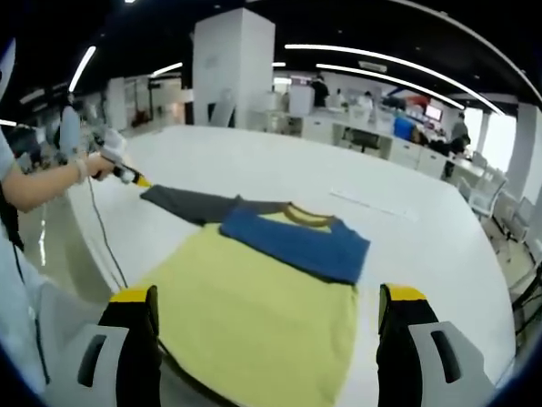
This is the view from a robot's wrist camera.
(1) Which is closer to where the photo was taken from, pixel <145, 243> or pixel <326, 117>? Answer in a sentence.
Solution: Pixel <145, 243> is closer.
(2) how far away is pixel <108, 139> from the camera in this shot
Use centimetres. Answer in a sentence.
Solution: The depth is 34.0 centimetres.
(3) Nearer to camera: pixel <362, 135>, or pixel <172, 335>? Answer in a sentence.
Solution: Pixel <172, 335> is closer.
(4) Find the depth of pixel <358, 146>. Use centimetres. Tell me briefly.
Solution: 302.0 centimetres or so.
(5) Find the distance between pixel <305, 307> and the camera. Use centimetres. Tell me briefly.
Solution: 26.9 centimetres from the camera.
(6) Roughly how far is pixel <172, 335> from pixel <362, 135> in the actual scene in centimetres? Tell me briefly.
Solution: Roughly 358.5 centimetres in a straight line.
